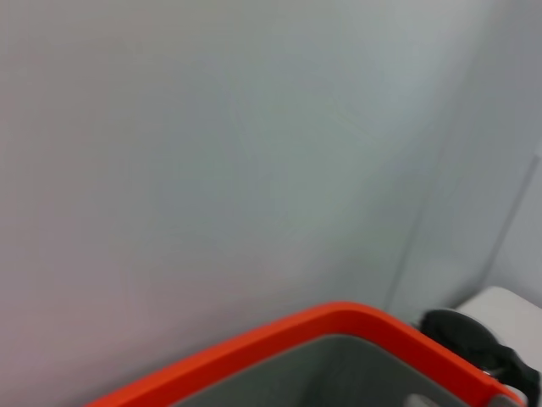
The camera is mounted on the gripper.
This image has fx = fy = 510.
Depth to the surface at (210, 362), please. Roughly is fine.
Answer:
12 inches
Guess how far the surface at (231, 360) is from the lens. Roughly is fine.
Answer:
13 inches
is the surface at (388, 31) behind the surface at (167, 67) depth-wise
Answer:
yes
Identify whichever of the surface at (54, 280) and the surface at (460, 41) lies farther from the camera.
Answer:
the surface at (460, 41)
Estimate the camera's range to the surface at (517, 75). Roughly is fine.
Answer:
21 inches
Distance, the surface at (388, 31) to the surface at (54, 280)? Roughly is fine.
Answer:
10 inches
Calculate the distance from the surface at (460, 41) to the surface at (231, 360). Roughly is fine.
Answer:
12 inches
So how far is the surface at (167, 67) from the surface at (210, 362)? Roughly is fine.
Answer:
7 inches
